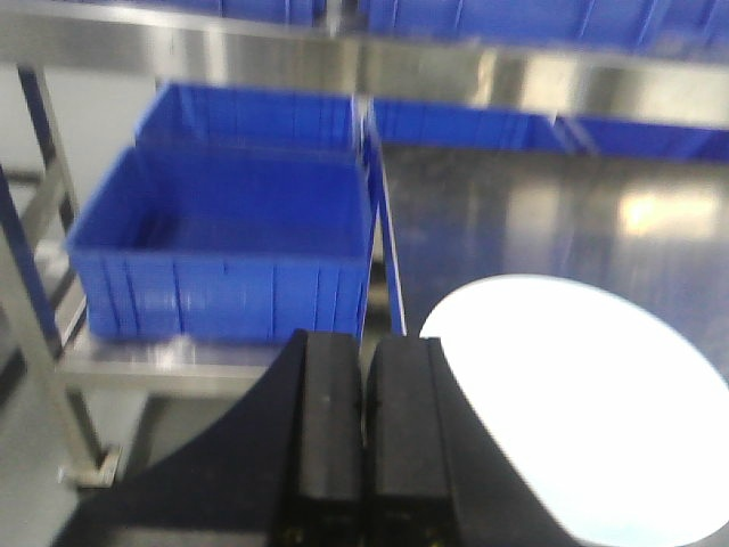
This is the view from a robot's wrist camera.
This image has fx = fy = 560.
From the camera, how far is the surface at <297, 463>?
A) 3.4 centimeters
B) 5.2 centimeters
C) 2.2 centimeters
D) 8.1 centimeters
D)
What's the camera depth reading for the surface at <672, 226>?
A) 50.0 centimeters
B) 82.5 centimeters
A)
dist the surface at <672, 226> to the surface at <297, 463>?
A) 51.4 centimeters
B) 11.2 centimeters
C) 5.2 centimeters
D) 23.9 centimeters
A)
